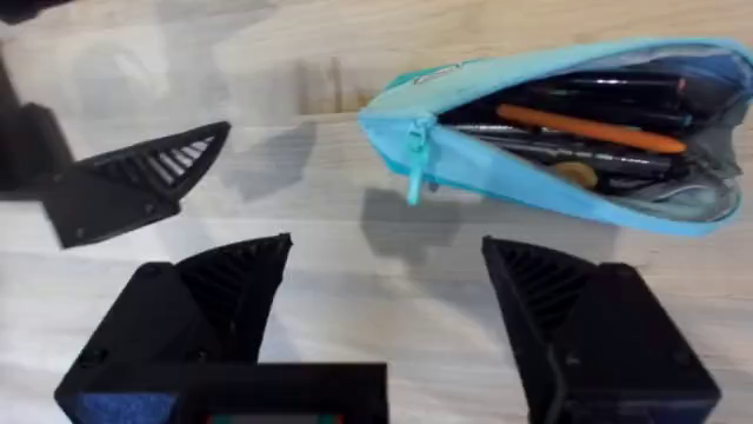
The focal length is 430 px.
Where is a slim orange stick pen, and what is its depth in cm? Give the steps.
Pixel: (588, 127)
Edge pixels: (497, 109), (685, 148)
Size in pixels = sqrt((685 - 497)**2 + (148 - 109)**2) = 192 px
Real size ~ 11.4 cm
Depth = focal length * real size / size in pixels = 430 * 11.4 / 192 = 25.5 cm
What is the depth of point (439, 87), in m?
0.27
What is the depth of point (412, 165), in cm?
27.0
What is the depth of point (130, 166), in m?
0.23
